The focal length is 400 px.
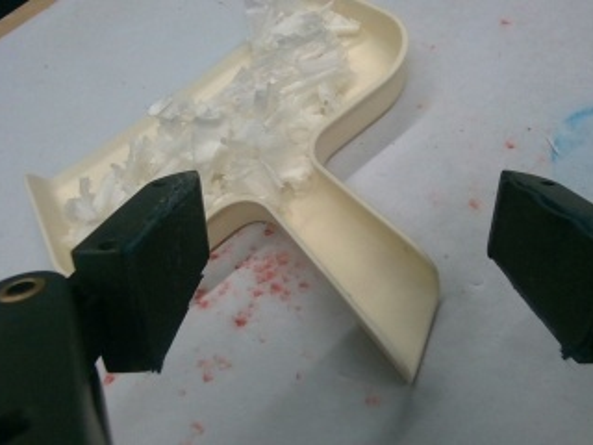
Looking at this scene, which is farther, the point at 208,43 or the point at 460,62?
the point at 208,43

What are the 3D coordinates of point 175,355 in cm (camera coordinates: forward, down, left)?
(14.8, 4.8, 4.3)

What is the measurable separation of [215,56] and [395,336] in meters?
0.187

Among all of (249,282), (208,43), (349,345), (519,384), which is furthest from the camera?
(208,43)

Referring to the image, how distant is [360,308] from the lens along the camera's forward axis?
13.3 centimetres

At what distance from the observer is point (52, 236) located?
0.604 ft

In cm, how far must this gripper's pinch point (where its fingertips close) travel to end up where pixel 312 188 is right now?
5.5

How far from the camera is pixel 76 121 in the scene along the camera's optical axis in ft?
0.800

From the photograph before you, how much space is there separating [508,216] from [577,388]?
5.8 cm

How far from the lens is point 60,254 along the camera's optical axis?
0.582ft

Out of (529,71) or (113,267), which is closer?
(113,267)

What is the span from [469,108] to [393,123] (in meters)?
0.032

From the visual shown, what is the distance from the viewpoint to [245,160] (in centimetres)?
16.0

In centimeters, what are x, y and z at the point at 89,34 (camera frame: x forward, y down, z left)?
(29.4, -13.3, 14.5)

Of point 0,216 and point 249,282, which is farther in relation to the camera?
point 0,216

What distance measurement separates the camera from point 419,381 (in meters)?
0.118

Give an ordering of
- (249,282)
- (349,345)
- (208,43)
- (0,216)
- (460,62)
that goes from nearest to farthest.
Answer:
(349,345) → (249,282) → (460,62) → (0,216) → (208,43)

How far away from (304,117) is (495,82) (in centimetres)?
8.2

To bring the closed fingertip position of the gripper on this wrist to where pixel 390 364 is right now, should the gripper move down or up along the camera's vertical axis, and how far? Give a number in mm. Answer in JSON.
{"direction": "down", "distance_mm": 49}

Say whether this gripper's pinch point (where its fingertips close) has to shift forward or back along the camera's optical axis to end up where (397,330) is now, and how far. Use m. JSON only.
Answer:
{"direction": "forward", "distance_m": 0.020}

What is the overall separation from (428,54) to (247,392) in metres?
0.163

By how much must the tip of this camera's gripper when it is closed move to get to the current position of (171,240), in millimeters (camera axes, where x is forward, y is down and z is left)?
(-21, 8, 39)

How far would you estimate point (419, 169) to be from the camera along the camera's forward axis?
15.4 cm

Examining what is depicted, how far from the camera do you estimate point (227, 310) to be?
15.0 centimetres

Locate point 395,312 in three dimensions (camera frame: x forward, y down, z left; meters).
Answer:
(0.130, 0.030, -0.033)

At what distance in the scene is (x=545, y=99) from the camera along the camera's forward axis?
0.152m
